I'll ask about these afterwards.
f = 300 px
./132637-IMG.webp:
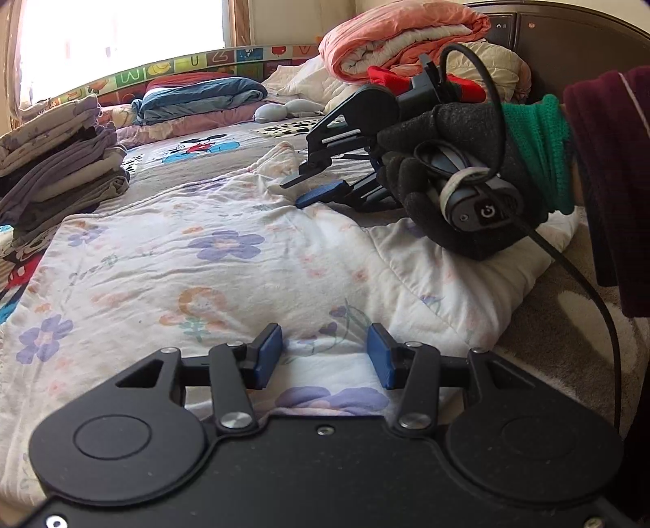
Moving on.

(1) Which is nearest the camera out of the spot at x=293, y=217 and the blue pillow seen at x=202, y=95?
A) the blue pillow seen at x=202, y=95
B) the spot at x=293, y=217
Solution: B
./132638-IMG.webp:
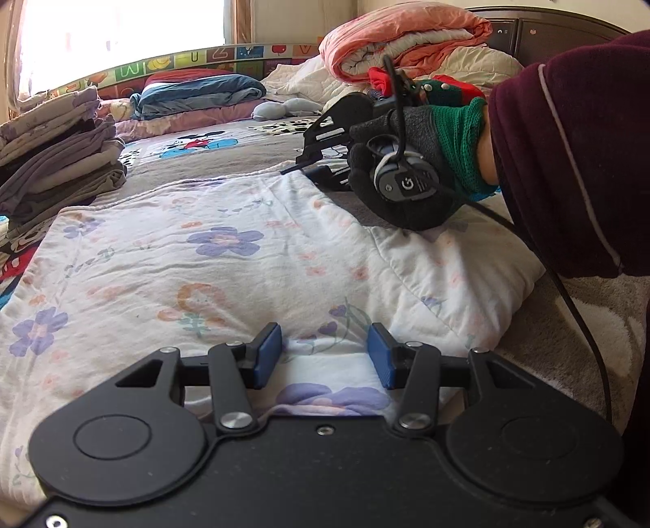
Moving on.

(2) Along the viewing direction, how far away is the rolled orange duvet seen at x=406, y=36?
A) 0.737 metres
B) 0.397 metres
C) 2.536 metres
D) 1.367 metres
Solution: A
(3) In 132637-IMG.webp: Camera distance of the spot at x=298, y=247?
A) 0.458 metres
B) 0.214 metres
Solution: B
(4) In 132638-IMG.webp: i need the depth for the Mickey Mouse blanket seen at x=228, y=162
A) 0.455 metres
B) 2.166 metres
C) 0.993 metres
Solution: A
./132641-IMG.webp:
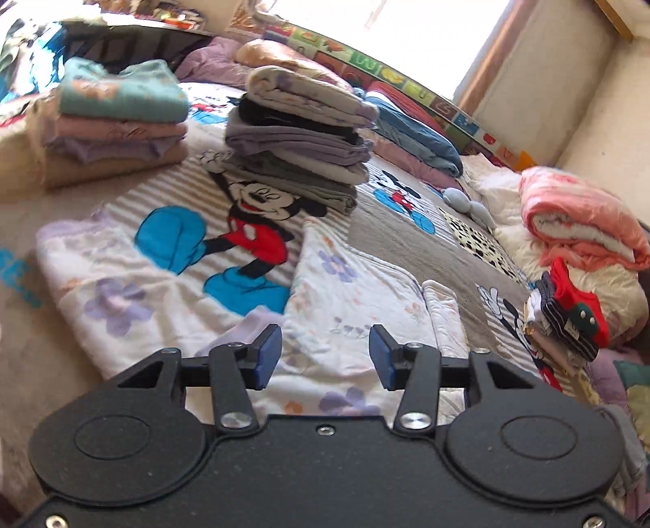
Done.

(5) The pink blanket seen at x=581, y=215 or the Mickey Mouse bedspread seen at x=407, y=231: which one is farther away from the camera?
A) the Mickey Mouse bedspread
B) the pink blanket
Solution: B
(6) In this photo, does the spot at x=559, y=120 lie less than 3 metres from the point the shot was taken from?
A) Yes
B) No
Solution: A
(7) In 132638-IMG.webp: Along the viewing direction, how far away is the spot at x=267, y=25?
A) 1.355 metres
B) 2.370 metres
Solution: A
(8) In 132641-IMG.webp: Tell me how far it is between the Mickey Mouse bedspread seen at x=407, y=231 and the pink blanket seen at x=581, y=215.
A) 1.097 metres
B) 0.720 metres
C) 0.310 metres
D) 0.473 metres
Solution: B
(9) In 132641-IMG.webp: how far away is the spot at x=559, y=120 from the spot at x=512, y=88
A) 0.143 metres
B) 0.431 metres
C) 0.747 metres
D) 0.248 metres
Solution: B
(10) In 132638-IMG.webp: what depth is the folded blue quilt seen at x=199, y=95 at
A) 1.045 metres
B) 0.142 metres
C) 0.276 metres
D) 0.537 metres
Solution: A
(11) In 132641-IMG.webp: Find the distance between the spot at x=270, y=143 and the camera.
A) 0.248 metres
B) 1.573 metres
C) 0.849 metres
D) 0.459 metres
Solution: D
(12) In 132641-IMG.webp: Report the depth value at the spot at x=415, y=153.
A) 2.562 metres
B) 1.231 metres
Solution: B
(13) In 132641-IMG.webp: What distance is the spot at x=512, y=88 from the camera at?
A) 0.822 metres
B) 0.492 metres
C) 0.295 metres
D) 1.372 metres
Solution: D
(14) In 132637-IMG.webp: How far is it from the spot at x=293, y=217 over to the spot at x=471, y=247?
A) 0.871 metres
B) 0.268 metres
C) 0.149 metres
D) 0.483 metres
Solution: C
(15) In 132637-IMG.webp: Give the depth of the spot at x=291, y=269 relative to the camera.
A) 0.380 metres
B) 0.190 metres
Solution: B
